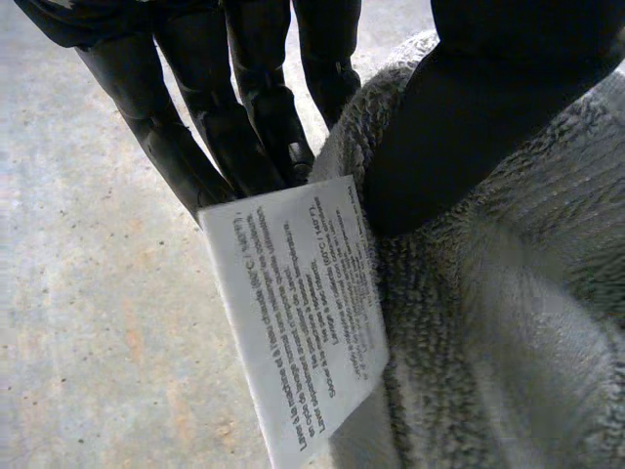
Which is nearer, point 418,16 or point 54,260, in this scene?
point 54,260

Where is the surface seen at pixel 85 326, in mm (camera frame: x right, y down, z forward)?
(-368, 144, 615)

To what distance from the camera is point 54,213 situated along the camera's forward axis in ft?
2.251

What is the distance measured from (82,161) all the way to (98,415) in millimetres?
461

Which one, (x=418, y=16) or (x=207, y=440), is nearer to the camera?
(x=207, y=440)

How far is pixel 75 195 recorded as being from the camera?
0.704 metres

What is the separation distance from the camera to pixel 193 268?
2.209ft

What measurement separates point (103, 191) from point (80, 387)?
0.343 metres

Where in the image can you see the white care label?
(304, 313)

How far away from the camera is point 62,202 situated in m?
0.696

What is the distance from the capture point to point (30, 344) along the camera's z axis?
59.6cm

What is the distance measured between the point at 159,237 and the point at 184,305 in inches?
5.31

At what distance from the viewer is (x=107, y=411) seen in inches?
22.49

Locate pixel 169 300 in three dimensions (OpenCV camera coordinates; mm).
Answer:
(-243, 106, 647)

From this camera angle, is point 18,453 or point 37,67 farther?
point 37,67

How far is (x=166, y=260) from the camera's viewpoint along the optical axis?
0.673 meters

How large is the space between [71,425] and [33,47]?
785 millimetres

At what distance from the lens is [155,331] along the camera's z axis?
62.4cm
